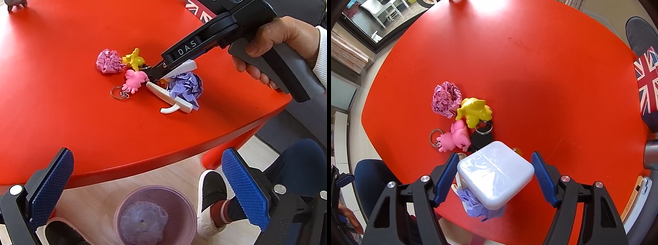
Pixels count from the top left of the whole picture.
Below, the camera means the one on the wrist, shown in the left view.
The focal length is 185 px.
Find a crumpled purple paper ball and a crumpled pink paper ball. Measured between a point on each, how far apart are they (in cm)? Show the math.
Crumpled purple paper ball: at (186, 86), depth: about 24.7 cm
Crumpled pink paper ball: at (108, 61), depth: about 26.0 cm
Gap across the image: about 11.6 cm
Depth gap = 26.0 - 24.7 = 1.3 cm
Distance = sqrt(gap across the image^2 + depth gap^2) = sqrt(11.6^2 + 1.3^2) = 11.7 cm
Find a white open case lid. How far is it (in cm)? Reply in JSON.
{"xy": [170, 100], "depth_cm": 25.9}
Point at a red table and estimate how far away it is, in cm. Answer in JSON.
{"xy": [31, 77], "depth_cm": 24.1}
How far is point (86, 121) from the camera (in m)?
0.22
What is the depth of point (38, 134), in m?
0.19
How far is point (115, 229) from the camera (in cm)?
34.4
